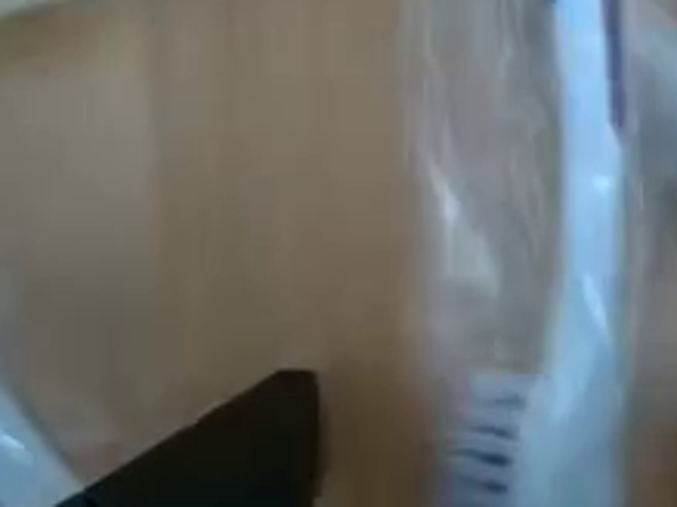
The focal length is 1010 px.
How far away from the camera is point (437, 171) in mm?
100

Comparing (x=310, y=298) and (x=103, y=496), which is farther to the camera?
(x=310, y=298)

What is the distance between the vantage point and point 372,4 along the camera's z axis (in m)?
0.103

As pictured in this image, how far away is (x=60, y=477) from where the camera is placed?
10.2cm

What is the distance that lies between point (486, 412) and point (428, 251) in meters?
0.017

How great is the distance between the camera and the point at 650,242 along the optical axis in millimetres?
100

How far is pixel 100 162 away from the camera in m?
0.105

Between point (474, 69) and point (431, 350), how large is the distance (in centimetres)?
2.9

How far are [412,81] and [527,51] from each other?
12 millimetres

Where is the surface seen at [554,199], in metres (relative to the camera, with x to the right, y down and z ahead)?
(0.022, -0.005, 0.099)

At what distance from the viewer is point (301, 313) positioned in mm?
102

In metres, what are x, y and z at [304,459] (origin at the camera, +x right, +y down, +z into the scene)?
(-0.003, 0.020, 0.100)

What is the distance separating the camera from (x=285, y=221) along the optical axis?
0.103 meters

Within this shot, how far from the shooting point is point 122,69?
10.5cm

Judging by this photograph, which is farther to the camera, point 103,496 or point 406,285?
point 406,285

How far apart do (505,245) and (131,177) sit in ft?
0.126

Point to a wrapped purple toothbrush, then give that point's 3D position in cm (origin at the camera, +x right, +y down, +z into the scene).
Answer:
[536, 146], at (2.0, -1.1, 10.0)
